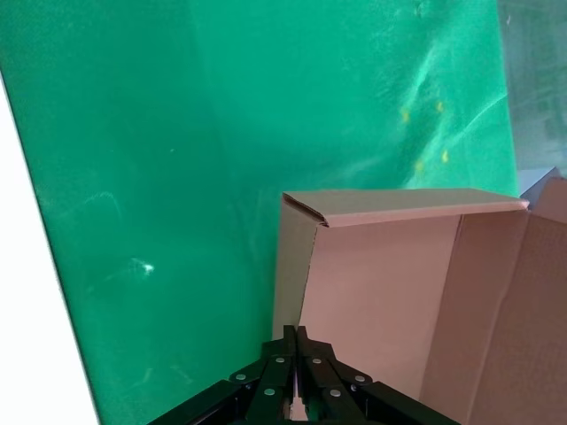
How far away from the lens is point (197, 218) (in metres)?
0.26

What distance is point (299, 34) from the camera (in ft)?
1.00

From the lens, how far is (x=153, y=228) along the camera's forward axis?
240 mm

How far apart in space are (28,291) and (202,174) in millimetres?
130

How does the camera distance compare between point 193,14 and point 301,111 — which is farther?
point 301,111

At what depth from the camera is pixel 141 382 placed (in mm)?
237

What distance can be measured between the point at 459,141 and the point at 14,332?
443mm

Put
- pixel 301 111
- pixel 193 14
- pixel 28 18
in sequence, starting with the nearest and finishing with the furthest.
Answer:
pixel 28 18 → pixel 193 14 → pixel 301 111

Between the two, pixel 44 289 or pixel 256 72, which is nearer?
pixel 44 289

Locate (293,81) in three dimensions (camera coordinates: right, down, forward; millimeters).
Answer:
(7, -115, 300)

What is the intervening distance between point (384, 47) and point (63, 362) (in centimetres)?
38.3

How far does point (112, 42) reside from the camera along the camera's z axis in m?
0.23

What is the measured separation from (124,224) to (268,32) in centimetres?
19.3

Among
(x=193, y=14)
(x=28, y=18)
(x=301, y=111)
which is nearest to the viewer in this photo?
(x=28, y=18)

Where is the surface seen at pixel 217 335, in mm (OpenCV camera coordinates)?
(-51, 92, 262)

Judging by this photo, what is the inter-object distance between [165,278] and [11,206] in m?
0.10

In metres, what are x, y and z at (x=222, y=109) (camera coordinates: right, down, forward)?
(-0.048, -0.081, 0.267)

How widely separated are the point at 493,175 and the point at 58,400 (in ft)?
1.60

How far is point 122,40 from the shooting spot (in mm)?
232

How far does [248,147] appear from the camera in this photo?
277mm

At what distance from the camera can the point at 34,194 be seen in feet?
0.68

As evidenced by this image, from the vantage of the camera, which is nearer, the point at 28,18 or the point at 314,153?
the point at 28,18

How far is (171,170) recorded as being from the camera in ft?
0.81
